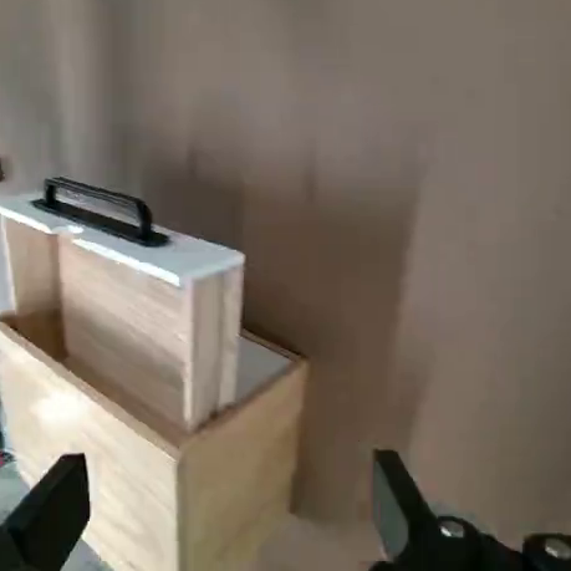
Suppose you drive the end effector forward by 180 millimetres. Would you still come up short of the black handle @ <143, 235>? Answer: Yes
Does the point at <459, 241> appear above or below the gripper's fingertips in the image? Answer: Above
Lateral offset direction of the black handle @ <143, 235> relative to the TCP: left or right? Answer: Left
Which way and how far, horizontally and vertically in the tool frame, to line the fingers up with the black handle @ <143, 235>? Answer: 98 millimetres to the left, 66 millimetres up
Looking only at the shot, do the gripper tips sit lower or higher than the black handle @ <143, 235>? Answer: Lower
